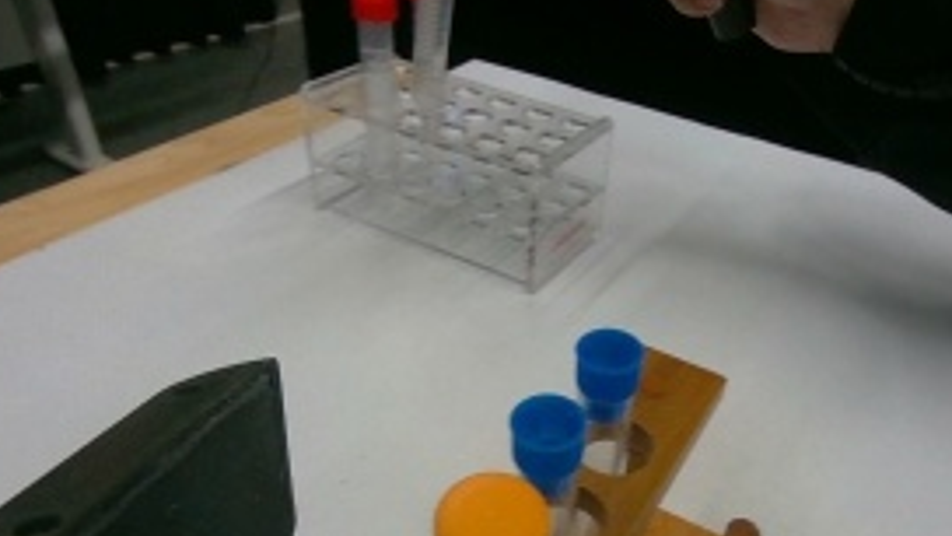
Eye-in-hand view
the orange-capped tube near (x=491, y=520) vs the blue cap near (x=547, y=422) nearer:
the orange-capped tube
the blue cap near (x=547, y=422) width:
1.4 cm
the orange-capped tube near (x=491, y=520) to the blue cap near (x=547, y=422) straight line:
3.2 cm
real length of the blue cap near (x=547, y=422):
2.1 cm
